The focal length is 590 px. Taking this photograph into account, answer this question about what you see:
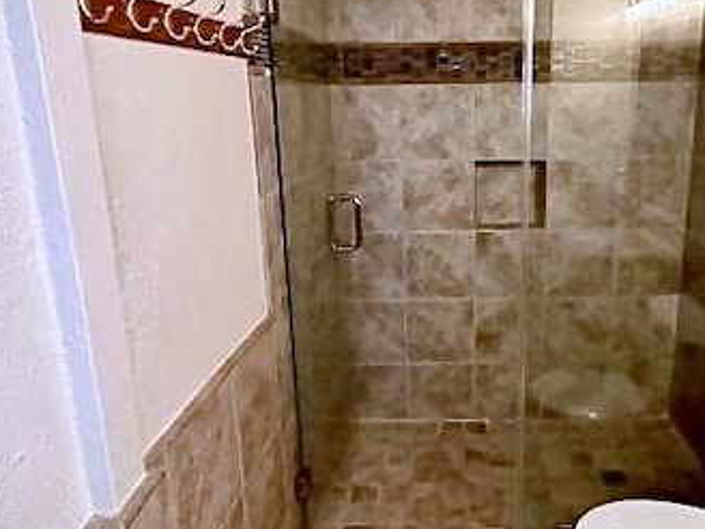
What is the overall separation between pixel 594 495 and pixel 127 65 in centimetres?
206

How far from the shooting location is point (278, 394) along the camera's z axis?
6.21 ft

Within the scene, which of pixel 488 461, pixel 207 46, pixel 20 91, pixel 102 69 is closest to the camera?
pixel 20 91

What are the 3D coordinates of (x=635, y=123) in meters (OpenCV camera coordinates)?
(1.16, -0.58, 2.24)

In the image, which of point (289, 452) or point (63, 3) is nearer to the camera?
point (63, 3)

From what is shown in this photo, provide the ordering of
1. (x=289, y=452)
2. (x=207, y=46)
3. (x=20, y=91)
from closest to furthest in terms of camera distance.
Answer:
(x=20, y=91) < (x=207, y=46) < (x=289, y=452)

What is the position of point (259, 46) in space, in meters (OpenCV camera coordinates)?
(-0.24, -0.59, 1.67)

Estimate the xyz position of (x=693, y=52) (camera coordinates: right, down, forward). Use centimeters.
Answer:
(134, -83, 209)

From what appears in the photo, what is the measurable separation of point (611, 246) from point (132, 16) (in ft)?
6.59

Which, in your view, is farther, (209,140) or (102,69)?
(209,140)

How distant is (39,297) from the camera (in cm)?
89

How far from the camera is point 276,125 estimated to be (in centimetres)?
182

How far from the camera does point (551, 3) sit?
209 cm

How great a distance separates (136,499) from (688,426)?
2146 millimetres

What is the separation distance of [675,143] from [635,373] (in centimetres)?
101

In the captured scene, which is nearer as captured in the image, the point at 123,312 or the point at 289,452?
the point at 123,312

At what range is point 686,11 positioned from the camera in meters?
2.05

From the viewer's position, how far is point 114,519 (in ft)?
3.34

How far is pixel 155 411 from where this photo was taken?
3.84 ft

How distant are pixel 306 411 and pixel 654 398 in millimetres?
1484

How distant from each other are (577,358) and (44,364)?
2.06 meters

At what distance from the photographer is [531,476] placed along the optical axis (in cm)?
216

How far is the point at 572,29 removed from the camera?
2.14 metres
